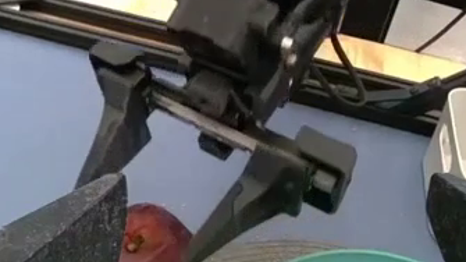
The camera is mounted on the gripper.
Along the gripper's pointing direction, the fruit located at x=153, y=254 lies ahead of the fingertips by 0.131 meters.
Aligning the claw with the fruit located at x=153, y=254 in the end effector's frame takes 0.061 meters left and 0.112 meters down.
